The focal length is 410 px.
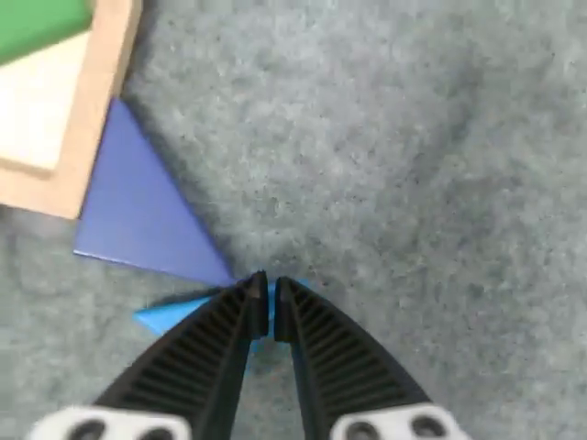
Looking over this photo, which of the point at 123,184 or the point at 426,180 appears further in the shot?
the point at 426,180

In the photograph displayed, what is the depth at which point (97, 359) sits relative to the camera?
129 mm

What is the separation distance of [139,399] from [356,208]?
0.281 feet

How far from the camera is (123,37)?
0.388ft

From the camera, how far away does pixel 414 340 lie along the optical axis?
14.2 cm

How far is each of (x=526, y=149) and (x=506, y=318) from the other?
0.195 feet

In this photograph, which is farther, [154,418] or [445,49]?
[445,49]

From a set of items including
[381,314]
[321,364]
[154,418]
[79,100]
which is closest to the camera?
[154,418]

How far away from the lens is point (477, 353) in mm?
145

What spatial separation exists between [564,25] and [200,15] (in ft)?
0.413

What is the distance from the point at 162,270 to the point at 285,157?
0.052 m

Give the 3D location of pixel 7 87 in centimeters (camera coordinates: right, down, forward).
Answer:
(-8.6, -3.9, 12.1)

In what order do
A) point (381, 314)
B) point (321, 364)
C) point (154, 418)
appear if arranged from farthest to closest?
point (381, 314) > point (321, 364) > point (154, 418)

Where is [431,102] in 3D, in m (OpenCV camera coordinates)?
(0.044, -0.040, 0.141)

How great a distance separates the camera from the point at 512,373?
5.76 inches

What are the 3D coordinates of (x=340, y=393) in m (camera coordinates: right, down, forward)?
(0.008, 0.035, 0.083)

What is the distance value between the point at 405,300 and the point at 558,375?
0.209 feet

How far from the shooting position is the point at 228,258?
0.437 ft

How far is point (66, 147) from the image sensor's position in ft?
0.385

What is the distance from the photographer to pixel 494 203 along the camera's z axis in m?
0.144

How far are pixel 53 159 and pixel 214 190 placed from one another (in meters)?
0.047

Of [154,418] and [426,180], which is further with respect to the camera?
[426,180]

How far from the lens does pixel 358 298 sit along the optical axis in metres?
0.139
